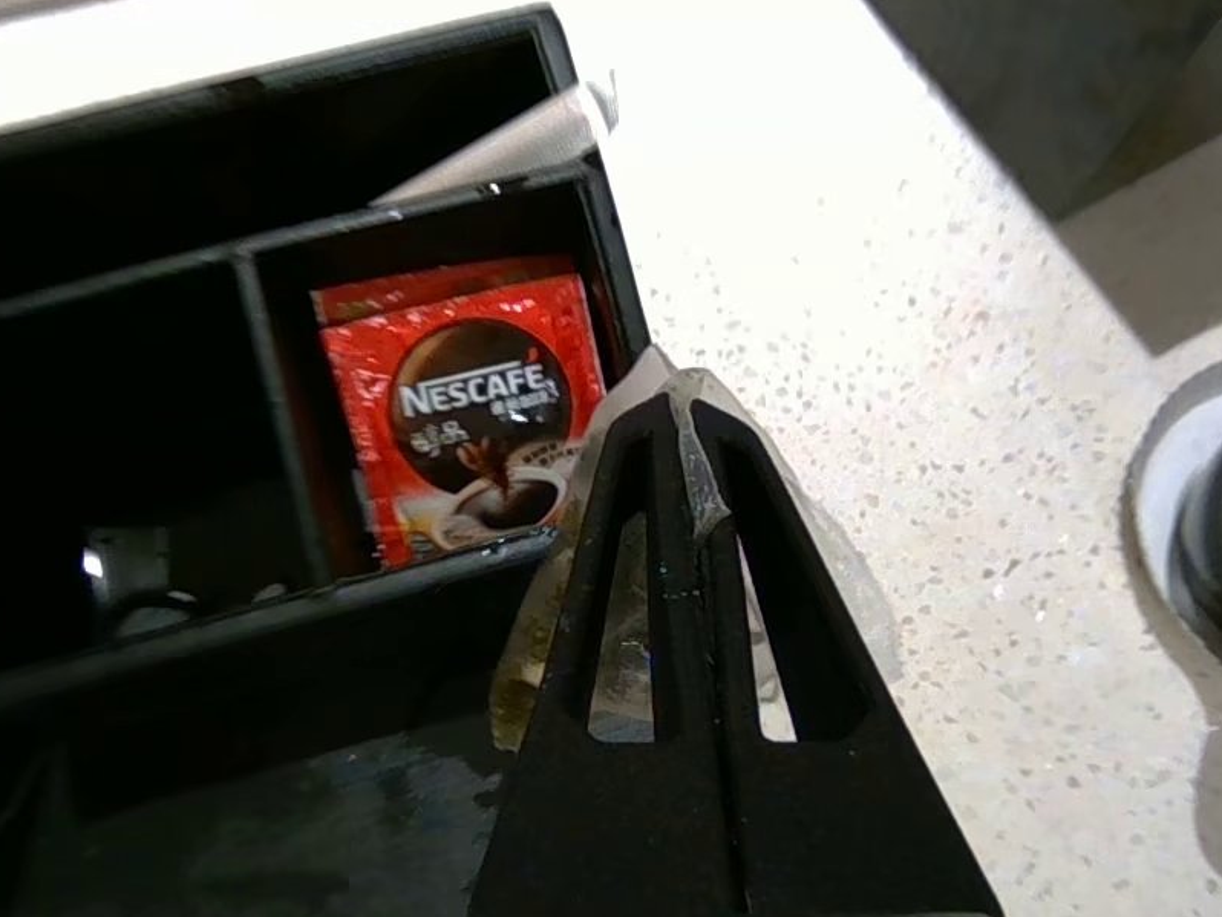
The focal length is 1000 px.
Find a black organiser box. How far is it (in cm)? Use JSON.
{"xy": [94, 248], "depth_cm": 24.7}
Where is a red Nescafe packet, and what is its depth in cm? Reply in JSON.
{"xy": [467, 371], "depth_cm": 24.5}
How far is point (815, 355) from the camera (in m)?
0.30
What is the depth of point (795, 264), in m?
0.31
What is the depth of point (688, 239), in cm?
31.7
